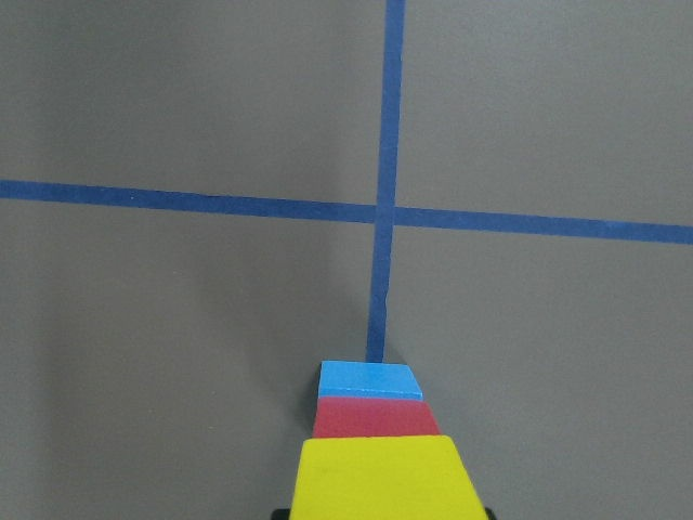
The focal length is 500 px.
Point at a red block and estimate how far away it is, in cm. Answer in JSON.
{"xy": [342, 416], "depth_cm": 21.1}
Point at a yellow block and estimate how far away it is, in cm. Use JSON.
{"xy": [357, 477], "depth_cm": 14.9}
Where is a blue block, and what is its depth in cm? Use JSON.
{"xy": [342, 378], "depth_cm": 24.8}
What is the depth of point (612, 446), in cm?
28.6
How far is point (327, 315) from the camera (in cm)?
27.8
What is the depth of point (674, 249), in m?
0.279
